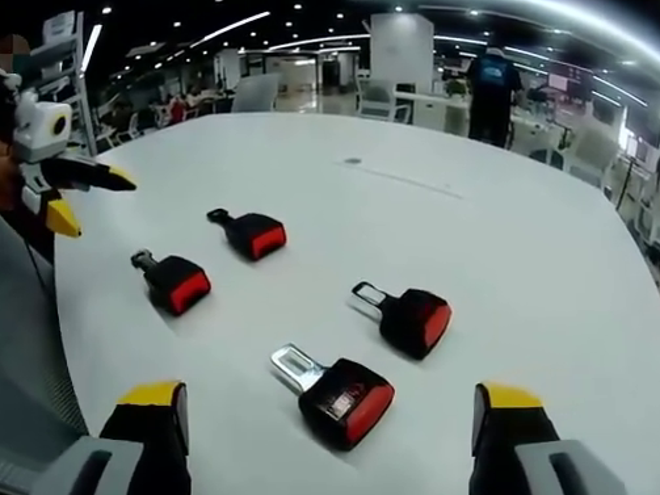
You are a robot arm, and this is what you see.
### What's the distance from my viewpoint to the spot at pixel (361, 164)?
A: 0.39 metres
B: 0.61 metres
C: 0.95 metres
D: 0.25 metres
B: 0.61 metres

### Let me know the depth of the spot at pixel (267, 368).
A: 0.20 metres
B: 0.67 metres
C: 0.36 metres
A: 0.20 metres

### Compute the depth of the spot at pixel (217, 391) in camera coordinates.
A: 0.06 metres
B: 0.17 metres
C: 0.03 metres
D: 0.10 metres
B: 0.17 metres

### At what distance from the camera does the spot at pixel (374, 420) appear?
A: 0.23 metres
B: 0.09 metres
C: 0.15 metres
C: 0.15 metres

### By what amount is the spot at pixel (352, 198) deeper than the spot at pixel (385, 432)?
A: 0.46 metres
B: 0.30 metres
B: 0.30 metres

### depth from camera for the spot at pixel (100, 282)
A: 0.28 metres
B: 0.73 metres
C: 0.45 metres
A: 0.28 metres

### How much distance lies between the spot at pixel (385, 432) and the spot at pixel (361, 164), point to point?
A: 0.29 metres
B: 1.07 metres
C: 2.05 metres
D: 0.55 metres
D: 0.55 metres

